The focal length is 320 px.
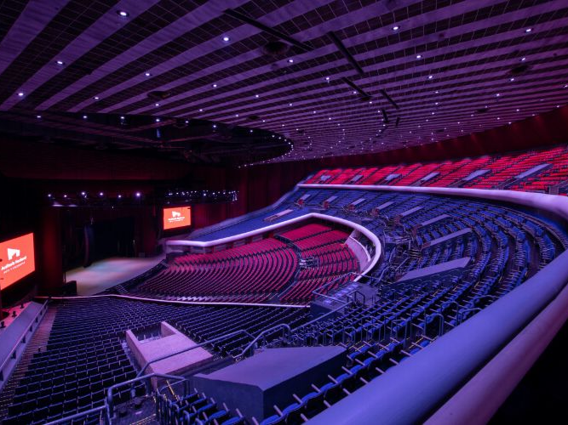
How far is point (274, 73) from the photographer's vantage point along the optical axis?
8.20 meters

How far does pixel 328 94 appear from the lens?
10.3m

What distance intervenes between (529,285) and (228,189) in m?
31.9

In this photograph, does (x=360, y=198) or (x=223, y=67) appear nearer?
(x=223, y=67)

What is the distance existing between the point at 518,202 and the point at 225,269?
56.2ft

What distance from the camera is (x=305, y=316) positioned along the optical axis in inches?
355

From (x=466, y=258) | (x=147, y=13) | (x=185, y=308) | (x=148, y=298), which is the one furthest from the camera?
(x=148, y=298)

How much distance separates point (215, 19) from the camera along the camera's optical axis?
541 centimetres

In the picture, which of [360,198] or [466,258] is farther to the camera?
[360,198]

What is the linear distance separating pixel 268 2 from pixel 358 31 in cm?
206

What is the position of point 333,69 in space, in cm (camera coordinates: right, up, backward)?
(125, 365, -806)

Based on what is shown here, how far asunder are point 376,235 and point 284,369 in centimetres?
1545

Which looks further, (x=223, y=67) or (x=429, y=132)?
(x=429, y=132)

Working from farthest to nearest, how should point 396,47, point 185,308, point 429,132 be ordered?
point 429,132 → point 185,308 → point 396,47

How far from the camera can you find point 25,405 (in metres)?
5.98

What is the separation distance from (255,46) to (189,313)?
9687 millimetres

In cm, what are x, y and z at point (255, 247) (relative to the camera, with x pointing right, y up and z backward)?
(-224, -280, -2496)

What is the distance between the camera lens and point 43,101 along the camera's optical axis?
9.63 m

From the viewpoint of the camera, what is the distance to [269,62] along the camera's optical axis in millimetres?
7429

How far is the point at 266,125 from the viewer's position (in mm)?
15377

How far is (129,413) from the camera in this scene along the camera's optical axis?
198 inches

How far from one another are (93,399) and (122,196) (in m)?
18.0

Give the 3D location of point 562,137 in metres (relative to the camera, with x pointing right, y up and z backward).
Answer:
(14.92, 4.04, -17.19)
